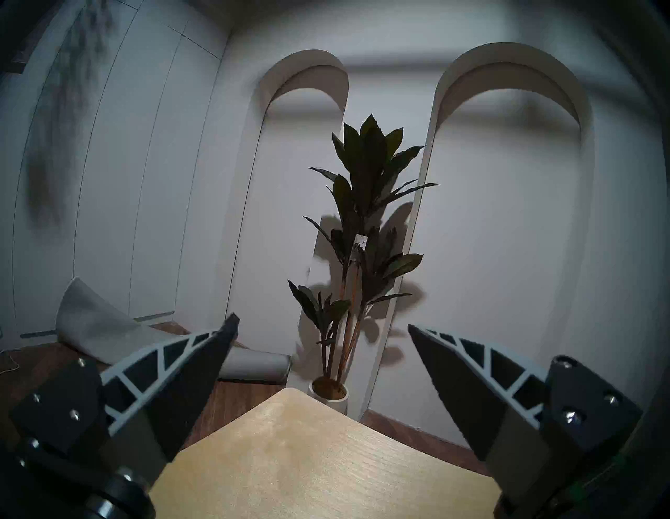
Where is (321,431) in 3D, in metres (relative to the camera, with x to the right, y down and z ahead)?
(-0.010, 0.242, 0.332)

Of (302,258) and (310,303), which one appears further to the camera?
(302,258)

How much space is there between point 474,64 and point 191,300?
2.519m

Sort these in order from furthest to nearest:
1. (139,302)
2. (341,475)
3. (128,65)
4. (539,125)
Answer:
(139,302) → (128,65) → (539,125) → (341,475)

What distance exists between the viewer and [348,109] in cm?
140.3

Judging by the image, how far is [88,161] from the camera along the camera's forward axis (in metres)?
1.247

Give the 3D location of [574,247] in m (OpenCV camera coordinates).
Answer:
(1.201, -0.048, 1.051)

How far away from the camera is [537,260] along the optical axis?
3.755 ft

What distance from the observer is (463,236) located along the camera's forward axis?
1308mm

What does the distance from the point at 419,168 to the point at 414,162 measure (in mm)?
40

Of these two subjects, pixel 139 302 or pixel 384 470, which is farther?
pixel 139 302

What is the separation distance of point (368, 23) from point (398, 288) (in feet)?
5.298

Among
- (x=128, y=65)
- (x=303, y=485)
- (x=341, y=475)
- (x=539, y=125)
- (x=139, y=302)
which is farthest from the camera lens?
(x=139, y=302)

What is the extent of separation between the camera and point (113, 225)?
150.0cm

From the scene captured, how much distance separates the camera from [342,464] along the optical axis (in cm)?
28.0

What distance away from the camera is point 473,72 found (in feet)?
4.150

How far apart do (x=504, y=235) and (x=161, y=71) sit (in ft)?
7.791

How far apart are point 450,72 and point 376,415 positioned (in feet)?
6.517

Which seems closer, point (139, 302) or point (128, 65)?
point (128, 65)

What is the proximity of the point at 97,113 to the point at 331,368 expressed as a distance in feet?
6.708

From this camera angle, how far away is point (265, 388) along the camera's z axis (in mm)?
1498

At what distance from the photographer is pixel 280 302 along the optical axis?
1820 millimetres

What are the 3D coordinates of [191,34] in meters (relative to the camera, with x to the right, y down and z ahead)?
(-1.015, -1.660, 1.535)
